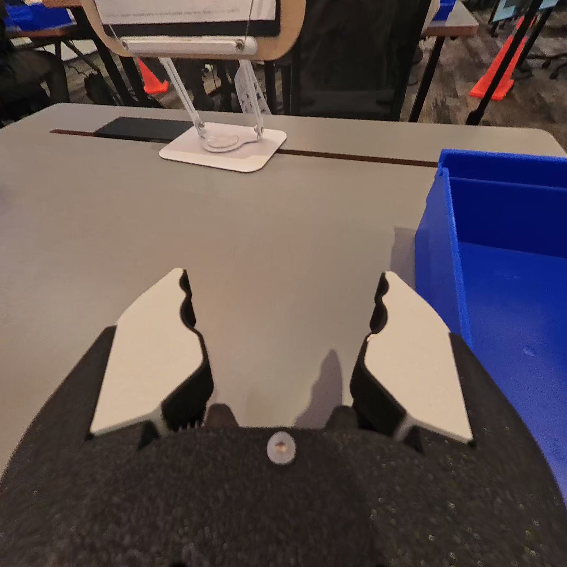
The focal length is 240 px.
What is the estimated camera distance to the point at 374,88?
0.991m

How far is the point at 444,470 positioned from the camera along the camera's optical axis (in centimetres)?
5.0

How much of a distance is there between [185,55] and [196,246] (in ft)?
0.955

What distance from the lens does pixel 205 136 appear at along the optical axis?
49.6 cm

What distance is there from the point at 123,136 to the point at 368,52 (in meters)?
0.944

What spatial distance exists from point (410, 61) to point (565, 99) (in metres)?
2.697

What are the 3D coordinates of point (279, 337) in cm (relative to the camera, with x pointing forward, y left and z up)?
(23.7, 0.4, -5.4)

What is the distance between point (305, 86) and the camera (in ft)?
3.376

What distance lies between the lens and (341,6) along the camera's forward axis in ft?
2.657

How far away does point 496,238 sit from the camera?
0.276m

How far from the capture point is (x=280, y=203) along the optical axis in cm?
36.5

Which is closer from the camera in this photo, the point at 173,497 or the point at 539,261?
the point at 173,497

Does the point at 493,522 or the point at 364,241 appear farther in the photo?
the point at 364,241

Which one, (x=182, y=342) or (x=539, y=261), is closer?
(x=182, y=342)

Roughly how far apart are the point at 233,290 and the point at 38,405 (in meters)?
0.198

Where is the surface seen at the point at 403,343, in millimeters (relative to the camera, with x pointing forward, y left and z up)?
(79, -40, -20)

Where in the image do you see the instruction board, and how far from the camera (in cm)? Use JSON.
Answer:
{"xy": [196, 27], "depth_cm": 32.5}

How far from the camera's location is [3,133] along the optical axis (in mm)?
588
